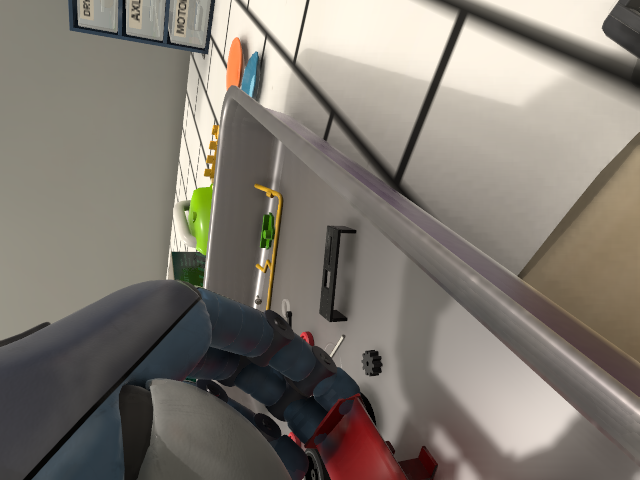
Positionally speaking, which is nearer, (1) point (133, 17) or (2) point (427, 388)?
(2) point (427, 388)

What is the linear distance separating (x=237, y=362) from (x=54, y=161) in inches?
30.70

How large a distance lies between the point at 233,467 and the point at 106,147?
2.709 feet

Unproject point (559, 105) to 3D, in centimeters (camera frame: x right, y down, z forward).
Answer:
(5.9, -3.3, 11.3)

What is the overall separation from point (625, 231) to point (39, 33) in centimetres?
78.0

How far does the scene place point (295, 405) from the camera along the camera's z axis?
0.160 metres

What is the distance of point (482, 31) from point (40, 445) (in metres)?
0.145

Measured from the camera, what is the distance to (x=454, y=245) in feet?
0.410

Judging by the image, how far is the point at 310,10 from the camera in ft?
0.856

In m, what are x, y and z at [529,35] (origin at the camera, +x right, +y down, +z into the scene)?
(0.055, -0.054, 0.121)

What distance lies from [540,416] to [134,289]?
103 millimetres

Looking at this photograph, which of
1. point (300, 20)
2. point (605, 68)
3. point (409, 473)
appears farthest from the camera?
point (300, 20)

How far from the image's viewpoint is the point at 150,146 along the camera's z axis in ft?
2.681

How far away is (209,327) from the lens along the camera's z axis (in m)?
0.109

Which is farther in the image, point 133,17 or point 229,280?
point 133,17

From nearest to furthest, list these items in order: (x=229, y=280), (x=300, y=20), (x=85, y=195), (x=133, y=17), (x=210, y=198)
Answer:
(x=300, y=20), (x=229, y=280), (x=210, y=198), (x=133, y=17), (x=85, y=195)

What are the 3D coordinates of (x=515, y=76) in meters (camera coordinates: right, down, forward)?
(0.053, -0.044, 0.125)

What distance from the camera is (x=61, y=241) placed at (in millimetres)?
892

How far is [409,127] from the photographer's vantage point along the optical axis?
17.1 cm

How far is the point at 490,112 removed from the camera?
0.134m

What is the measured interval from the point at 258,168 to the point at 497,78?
7.62 inches

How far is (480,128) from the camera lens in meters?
0.137

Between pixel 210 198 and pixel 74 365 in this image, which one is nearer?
pixel 74 365
